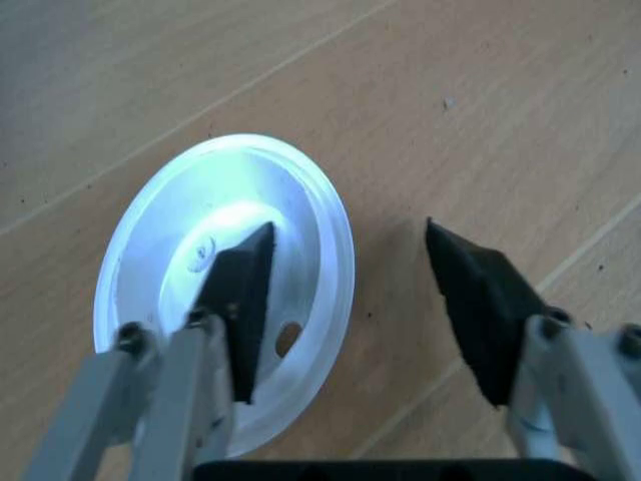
The estimated depth of pixel 378,429 from the camera is 125 millimetres.
Pixel 26,369 and pixel 144,346 sit about 98 millimetres from each other.
The depth at pixel 70,451 is 63 millimetres.
